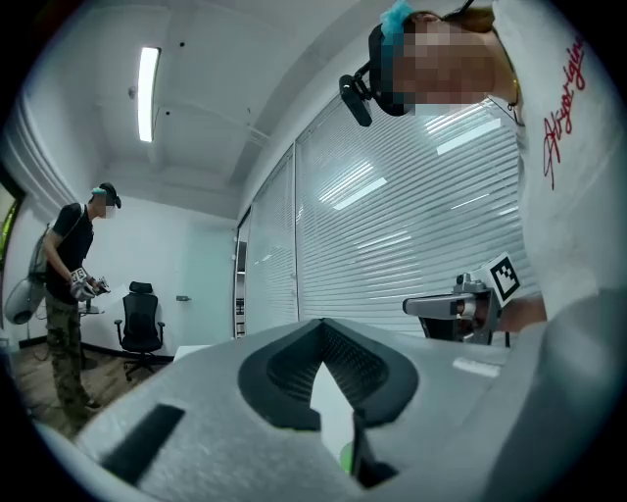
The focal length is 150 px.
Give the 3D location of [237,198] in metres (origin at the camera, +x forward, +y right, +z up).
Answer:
(2.696, -1.671, 1.033)

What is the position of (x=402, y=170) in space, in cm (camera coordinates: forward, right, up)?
(46.0, 30.3, 29.0)

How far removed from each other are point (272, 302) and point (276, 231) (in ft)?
1.744

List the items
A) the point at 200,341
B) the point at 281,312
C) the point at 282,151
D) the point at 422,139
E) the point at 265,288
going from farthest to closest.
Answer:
the point at 200,341 → the point at 282,151 → the point at 265,288 → the point at 281,312 → the point at 422,139

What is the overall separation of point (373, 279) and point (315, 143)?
100.4 centimetres

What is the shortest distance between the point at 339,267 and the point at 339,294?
0.116 meters

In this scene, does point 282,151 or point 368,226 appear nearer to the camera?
point 368,226

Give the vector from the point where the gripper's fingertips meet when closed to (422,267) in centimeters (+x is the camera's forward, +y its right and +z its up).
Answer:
(27.3, 29.8, -0.1)

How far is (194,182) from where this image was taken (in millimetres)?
2151

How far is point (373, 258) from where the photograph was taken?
511 mm

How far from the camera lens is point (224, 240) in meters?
2.330

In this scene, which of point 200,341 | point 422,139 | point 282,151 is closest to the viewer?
point 422,139

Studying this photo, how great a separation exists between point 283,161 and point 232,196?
6.337 ft

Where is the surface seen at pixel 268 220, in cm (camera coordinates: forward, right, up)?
(129.0, -46.0, 26.4)

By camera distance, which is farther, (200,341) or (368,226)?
(200,341)

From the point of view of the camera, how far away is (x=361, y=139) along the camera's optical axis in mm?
623

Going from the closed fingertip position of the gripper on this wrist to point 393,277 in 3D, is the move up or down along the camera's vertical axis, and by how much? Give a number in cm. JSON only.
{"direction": "down", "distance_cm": 4.1}

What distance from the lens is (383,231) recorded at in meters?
0.495

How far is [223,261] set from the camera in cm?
223.2

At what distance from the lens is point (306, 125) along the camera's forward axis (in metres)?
1.051

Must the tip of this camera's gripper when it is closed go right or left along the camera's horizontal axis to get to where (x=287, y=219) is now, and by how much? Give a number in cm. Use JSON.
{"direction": "left", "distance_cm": 23.3}

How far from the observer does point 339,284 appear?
1.985 feet

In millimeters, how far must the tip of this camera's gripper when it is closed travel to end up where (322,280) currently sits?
576

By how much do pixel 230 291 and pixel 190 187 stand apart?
6.758 ft

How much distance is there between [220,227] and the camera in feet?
7.652

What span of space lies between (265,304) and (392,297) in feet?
3.231
